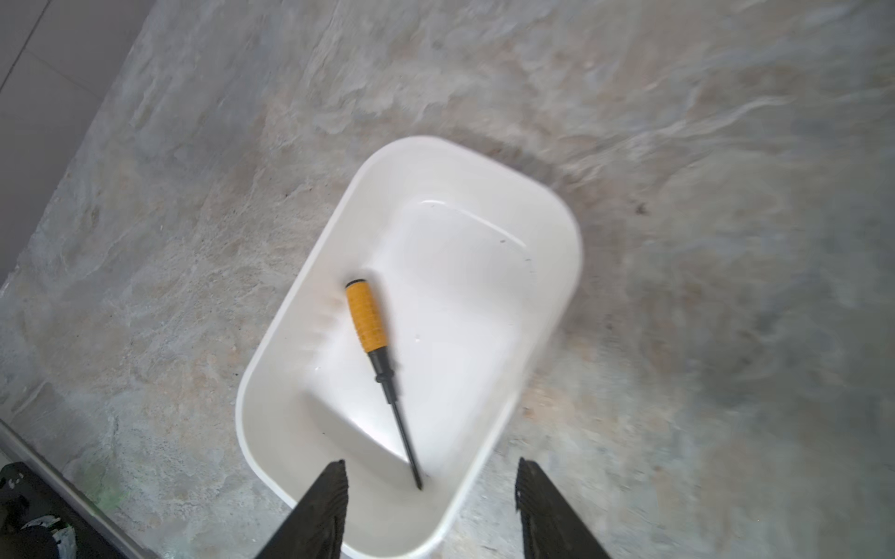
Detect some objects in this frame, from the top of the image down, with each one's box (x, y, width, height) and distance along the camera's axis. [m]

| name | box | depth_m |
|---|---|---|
| white plastic tray | [236, 137, 346, 422] | 0.266 |
| yellow black screwdriver | [346, 279, 77, 211] | 0.260 |

